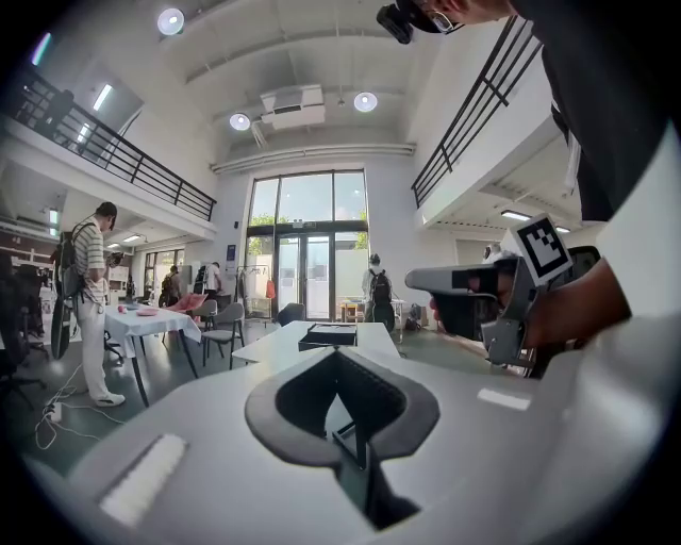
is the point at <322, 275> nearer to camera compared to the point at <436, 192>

No.

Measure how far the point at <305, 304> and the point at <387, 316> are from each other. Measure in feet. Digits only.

8.0

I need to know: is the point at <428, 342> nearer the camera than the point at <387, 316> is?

No.

